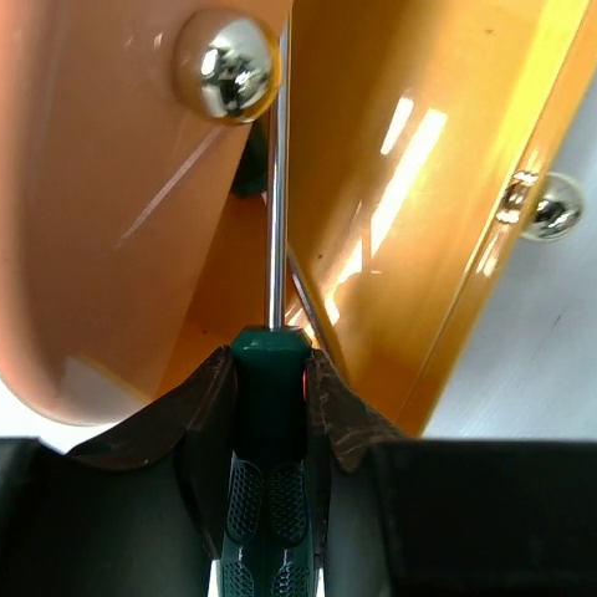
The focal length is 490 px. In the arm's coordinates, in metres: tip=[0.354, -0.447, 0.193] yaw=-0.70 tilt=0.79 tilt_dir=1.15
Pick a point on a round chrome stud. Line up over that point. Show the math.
Round chrome stud: at (225, 62)
Spot straight below the gripper: (320, 323)
Error right in the picture ≈ 0.006 m, ignoring height (the point only appears left of the landing spot because of the viewpoint)
Error up in the picture ≈ 0.070 m
Picture right, in the arm's axes = (cos(yaw), sin(yaw)) = (cos(-0.70), sin(-0.70)) = (0.765, -0.644)
Picture up, in the arm's axes = (-sin(yaw), cos(yaw)) = (0.644, 0.765)
Move = error right × picture right + error up × picture up = 0.006 × (0.765, -0.644) + 0.070 × (0.644, 0.765) = (0.050, 0.050) m
Goal = tip + move = (0.354, -0.447) + (0.050, 0.050) = (0.404, -0.397) m
Distance to move = √(0.050² + 0.050²) = 0.071 m
Lined up before moving (within 0.02 m)? 0.071 ≥ 0.02, so no
